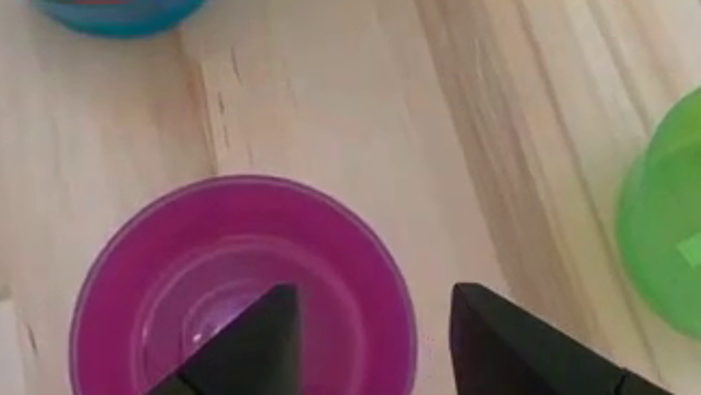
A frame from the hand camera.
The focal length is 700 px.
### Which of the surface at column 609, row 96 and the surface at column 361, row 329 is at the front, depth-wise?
The surface at column 361, row 329

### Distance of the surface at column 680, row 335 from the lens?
31.4 cm

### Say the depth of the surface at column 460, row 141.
32.9 cm

